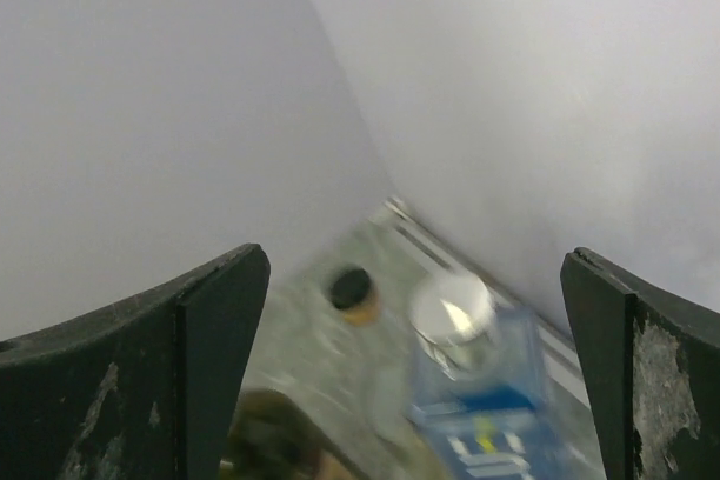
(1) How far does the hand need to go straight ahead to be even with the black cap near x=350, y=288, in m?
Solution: 0.070 meters.
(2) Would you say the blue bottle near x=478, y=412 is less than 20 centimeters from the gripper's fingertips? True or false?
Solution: True.
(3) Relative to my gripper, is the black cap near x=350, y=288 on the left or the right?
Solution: Left.
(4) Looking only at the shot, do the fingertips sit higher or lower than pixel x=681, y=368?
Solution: Higher.
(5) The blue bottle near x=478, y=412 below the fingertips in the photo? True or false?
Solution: True.
